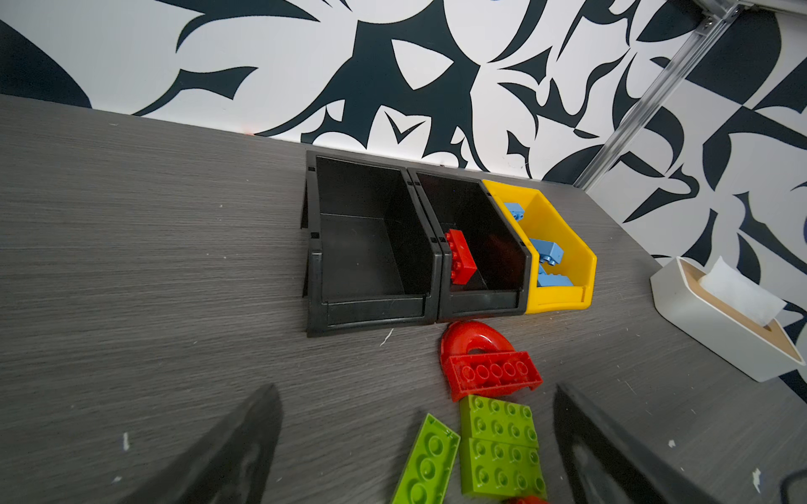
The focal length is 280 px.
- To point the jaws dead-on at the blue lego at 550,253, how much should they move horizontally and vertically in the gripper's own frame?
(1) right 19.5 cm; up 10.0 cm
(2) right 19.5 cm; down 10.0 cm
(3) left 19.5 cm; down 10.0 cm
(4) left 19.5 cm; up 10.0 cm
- 2
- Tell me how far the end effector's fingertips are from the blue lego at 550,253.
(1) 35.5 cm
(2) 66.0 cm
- 1
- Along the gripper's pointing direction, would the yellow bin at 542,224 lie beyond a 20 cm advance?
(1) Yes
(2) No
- 1
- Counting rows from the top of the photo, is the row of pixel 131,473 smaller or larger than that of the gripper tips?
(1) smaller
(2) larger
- 2
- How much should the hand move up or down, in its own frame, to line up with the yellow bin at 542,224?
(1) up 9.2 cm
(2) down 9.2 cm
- 2
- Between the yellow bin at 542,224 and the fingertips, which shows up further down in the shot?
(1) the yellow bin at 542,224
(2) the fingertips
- 2
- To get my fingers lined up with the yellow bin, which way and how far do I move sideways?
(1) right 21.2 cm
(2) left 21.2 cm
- 1
